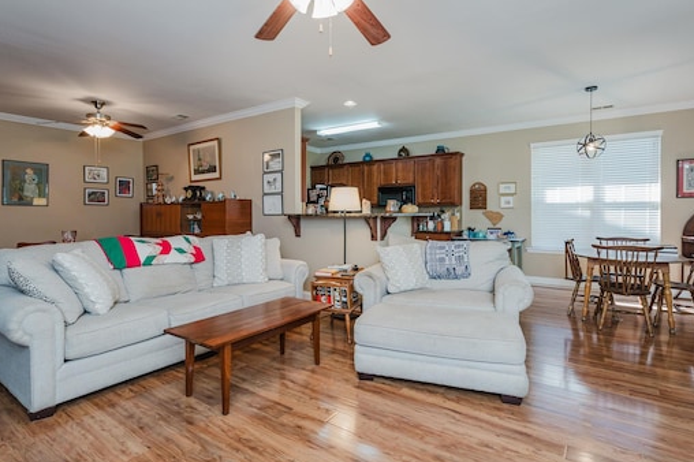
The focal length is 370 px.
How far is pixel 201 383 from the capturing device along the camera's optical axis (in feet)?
8.59

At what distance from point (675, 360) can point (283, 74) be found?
436 centimetres

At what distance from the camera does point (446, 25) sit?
9.52 ft

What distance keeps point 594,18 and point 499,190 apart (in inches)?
148

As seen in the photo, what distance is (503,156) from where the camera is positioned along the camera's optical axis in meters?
6.28

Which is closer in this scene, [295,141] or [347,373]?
[347,373]

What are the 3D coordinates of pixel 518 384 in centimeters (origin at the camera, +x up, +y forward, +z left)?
(-92, 223, -103)

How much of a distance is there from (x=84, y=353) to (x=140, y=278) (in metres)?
0.91

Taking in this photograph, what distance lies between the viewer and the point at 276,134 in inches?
200

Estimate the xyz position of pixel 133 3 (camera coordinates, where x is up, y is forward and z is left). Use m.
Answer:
(1.60, 2.61, 1.50)

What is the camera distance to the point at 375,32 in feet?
7.54

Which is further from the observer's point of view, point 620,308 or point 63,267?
point 620,308

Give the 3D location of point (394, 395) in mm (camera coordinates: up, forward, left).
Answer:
(-1066, 2425, -309)

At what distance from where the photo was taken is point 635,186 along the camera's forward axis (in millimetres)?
5342

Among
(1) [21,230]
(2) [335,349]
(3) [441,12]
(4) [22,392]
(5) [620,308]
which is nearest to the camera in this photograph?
(4) [22,392]

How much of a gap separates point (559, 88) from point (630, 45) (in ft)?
3.73

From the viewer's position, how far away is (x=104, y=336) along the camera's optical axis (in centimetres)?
239

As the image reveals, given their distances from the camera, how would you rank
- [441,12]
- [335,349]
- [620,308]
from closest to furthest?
[441,12], [335,349], [620,308]

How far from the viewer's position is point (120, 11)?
8.87 ft

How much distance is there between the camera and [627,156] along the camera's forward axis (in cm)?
537

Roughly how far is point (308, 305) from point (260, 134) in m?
3.15

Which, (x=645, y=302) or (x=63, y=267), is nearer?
(x=63, y=267)

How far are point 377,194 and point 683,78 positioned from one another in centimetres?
471
